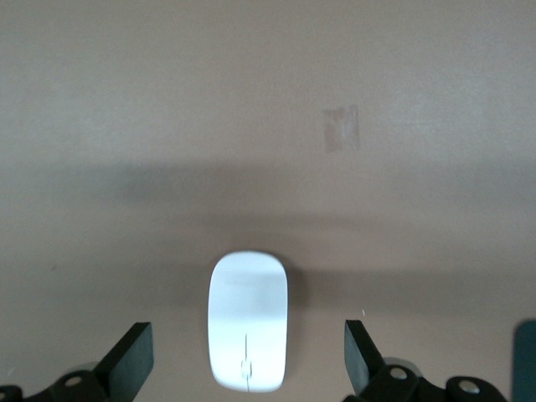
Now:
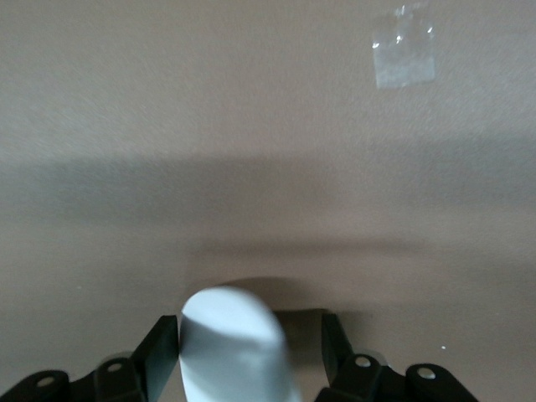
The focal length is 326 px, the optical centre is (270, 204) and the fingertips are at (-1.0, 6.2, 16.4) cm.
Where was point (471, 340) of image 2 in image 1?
[391, 298]
